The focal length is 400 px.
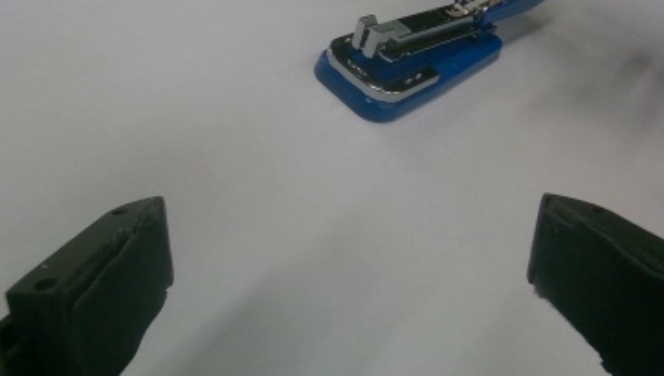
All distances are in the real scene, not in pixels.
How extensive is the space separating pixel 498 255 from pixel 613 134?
14.0cm

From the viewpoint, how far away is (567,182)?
0.215 meters

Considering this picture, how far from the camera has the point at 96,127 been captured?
173mm

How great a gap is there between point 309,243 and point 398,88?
0.099 m

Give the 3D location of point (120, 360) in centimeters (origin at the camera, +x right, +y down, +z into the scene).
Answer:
(-3.8, 3.1, 7.0)

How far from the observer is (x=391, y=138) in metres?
0.208

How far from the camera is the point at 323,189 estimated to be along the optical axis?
17.8 cm

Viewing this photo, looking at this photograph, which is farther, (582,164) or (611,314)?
(582,164)

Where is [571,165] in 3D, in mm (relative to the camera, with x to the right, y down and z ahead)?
(130, -12, 224)

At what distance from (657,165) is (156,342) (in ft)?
0.910

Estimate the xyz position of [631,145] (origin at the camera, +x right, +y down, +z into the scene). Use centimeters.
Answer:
(18.0, -2.5, 24.8)

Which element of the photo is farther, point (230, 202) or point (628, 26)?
point (628, 26)

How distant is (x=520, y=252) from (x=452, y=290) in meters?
0.042

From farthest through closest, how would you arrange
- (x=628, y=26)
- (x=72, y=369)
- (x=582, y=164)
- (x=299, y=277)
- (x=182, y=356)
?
(x=628, y=26) → (x=582, y=164) → (x=299, y=277) → (x=182, y=356) → (x=72, y=369)

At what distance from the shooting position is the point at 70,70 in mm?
191

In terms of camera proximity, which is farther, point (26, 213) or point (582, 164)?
point (582, 164)

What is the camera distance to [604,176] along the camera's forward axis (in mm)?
224

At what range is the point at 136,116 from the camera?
7.15 inches

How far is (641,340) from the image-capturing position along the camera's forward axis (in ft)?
0.226

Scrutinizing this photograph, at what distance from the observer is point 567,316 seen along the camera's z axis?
8.4 cm

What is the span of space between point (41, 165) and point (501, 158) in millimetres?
217

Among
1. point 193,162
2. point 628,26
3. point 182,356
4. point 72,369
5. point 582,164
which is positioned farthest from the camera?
point 628,26

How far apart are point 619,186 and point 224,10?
0.251 metres
